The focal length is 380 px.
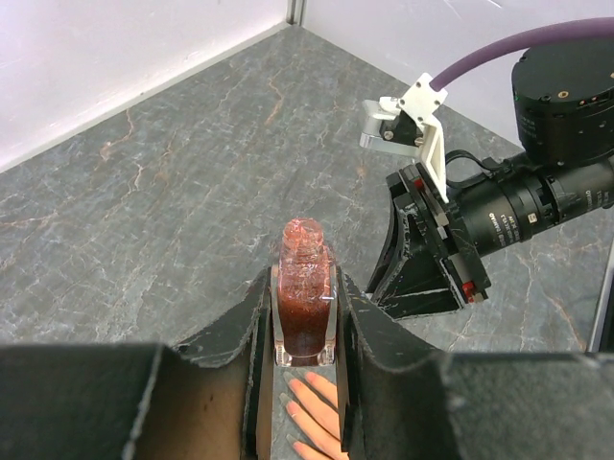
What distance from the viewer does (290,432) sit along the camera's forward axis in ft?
1.157

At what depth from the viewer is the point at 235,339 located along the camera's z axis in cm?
8.3

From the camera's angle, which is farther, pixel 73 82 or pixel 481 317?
pixel 73 82

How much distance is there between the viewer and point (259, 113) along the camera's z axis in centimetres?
60.5

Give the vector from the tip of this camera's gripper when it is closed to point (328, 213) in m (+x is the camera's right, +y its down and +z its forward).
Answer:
(0.023, -0.044, 0.362)

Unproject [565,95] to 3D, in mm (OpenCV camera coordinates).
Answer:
(125, -68, 184)

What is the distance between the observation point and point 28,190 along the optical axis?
455 millimetres

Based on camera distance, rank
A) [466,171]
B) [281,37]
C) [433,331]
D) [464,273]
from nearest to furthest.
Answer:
1. [464,273]
2. [433,331]
3. [466,171]
4. [281,37]

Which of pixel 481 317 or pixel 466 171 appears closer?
pixel 481 317

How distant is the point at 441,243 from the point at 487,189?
4.8 centimetres

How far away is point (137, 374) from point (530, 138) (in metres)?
0.241

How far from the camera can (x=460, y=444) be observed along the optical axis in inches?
1.41

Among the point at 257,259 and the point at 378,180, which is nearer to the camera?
the point at 257,259

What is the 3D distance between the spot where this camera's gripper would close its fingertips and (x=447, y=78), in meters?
0.135

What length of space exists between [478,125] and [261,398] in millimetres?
716

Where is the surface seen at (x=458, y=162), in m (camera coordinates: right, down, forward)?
(0.240, -0.114, 0.617)

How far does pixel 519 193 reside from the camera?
0.794ft

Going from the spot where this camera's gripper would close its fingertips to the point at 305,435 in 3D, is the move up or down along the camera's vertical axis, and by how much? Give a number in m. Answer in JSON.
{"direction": "down", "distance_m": 0.174}

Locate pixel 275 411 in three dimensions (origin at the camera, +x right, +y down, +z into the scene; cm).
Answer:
(-3.6, 17.4, 36.1)

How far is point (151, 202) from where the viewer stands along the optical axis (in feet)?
1.554

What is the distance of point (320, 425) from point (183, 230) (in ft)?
0.884

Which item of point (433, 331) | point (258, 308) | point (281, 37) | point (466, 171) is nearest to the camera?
point (258, 308)

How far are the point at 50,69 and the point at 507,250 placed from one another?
65.3 cm

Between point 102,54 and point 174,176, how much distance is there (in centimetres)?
20.4

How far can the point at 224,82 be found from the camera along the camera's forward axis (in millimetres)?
634

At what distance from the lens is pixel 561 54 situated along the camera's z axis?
19.3 centimetres

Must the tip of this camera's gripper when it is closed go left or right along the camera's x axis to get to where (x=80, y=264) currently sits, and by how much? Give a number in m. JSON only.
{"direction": "left", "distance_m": 0.256}
